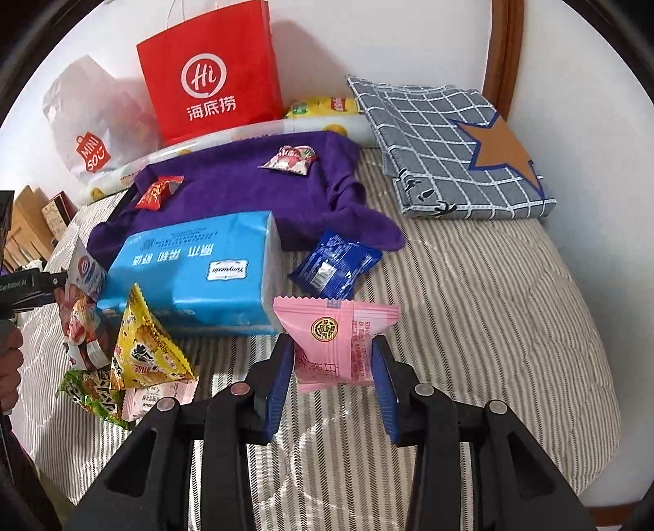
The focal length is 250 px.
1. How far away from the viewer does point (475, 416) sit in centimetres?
about 6.4 centimetres
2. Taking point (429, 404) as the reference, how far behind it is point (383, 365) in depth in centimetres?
about 2.6 centimetres
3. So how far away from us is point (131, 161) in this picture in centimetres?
about 33.4 centimetres
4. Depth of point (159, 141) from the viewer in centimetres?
about 36.5 centimetres
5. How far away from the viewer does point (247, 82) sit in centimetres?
about 29.1 centimetres
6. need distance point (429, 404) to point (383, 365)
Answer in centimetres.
about 2.8 centimetres
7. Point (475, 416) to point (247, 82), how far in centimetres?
about 45.6 centimetres
